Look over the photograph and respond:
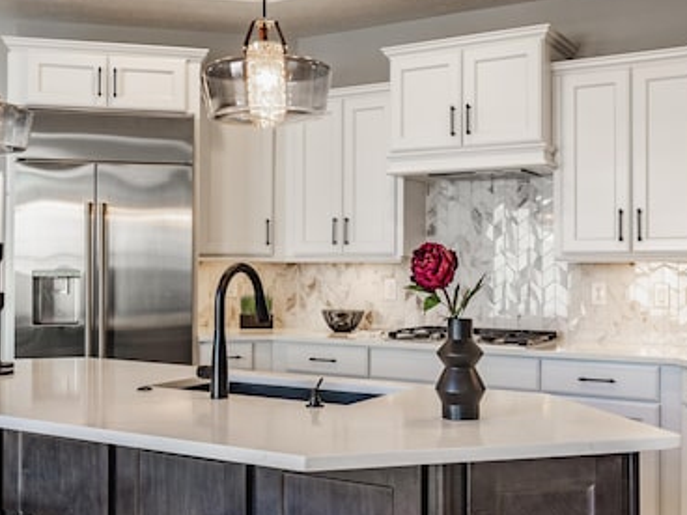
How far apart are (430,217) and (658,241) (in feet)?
4.45

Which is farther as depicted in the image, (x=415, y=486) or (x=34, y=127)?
(x=34, y=127)

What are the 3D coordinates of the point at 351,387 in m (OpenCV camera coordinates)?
(0.03, 0.41, 2.63)

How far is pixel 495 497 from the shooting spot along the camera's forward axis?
1.78 metres

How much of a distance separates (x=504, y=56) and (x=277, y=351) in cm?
196

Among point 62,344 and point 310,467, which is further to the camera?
point 62,344

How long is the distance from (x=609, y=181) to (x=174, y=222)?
2.25 metres

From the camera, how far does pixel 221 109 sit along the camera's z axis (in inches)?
98.0

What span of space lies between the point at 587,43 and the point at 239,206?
83.7 inches

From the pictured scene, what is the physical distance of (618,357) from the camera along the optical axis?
3.57m

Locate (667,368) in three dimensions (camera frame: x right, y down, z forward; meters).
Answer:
(1.38, 0.47, 3.49)

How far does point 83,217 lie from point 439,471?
10.4 feet

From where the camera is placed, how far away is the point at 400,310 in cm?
485

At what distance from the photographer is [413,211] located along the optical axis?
4627 millimetres

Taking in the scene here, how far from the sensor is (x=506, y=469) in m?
1.79

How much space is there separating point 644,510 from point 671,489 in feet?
0.53

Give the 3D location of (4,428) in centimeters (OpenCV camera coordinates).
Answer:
(-91, 46, 223)

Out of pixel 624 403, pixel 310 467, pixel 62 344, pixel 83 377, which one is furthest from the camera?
pixel 62 344

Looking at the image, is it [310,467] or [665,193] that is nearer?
[310,467]

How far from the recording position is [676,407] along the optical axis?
346 cm

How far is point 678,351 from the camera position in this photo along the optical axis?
146 inches

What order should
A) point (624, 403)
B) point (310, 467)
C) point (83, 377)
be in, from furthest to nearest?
point (624, 403), point (83, 377), point (310, 467)

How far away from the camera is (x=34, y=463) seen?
2373mm
